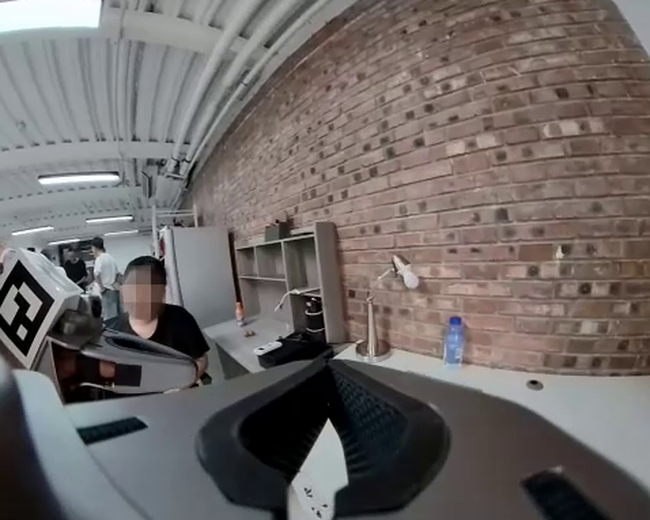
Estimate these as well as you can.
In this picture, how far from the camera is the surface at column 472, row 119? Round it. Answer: It's roughly 51 cm from the lens.
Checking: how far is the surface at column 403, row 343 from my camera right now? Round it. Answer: It's 81 cm away.
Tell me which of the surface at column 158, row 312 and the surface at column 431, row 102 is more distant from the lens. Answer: I'd go with the surface at column 158, row 312.
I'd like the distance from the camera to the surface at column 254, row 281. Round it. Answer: I'd estimate 159 cm.
